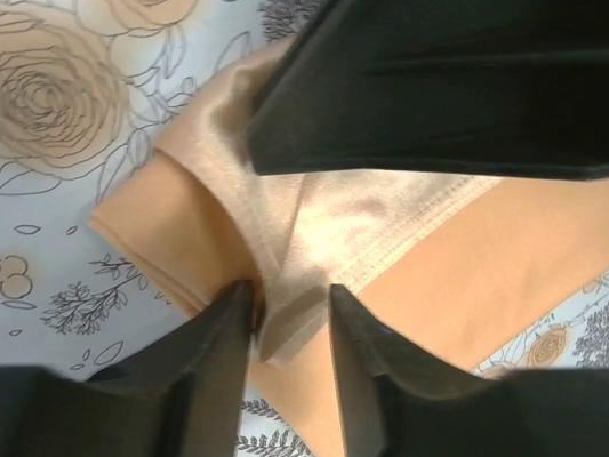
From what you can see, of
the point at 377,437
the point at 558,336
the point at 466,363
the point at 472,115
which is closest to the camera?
the point at 377,437

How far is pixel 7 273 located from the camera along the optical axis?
4.81 inches

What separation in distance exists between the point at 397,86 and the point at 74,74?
80 millimetres

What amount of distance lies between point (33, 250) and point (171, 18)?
74 millimetres

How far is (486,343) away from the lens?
20.2 centimetres

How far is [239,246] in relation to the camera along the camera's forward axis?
137 mm

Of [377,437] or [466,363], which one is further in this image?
[466,363]

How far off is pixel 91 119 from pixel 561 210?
0.18 meters

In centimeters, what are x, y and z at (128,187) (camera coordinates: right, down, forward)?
(-4.7, -1.1, 11.9)

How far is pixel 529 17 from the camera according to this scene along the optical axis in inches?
3.33

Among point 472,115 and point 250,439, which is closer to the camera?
point 472,115

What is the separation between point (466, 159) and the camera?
0.10 metres

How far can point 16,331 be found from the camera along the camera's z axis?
12.9 cm

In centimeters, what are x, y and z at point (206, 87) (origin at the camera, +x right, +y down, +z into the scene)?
(-2.7, -3.8, 12.1)

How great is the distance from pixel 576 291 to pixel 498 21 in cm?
17.0

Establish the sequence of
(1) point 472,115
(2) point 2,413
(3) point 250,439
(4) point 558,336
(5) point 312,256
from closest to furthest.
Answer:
(2) point 2,413 → (1) point 472,115 → (5) point 312,256 → (3) point 250,439 → (4) point 558,336

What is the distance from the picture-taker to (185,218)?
124mm

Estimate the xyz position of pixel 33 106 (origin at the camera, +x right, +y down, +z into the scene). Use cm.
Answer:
(-6.8, -3.1, 11.1)

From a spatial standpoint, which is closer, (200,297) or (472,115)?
(472,115)

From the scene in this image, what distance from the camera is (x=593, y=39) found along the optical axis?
0.08 m

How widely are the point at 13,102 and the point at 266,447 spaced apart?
0.16 m

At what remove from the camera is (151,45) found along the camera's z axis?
0.381 ft

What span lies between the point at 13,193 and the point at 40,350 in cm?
5.0
